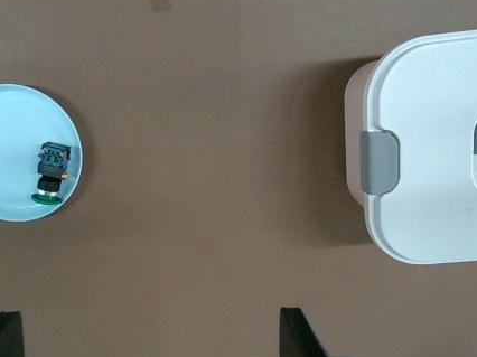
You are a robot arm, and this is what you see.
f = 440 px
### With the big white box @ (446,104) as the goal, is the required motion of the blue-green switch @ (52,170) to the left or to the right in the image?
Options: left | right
right

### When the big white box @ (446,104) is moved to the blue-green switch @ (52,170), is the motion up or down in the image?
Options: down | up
down

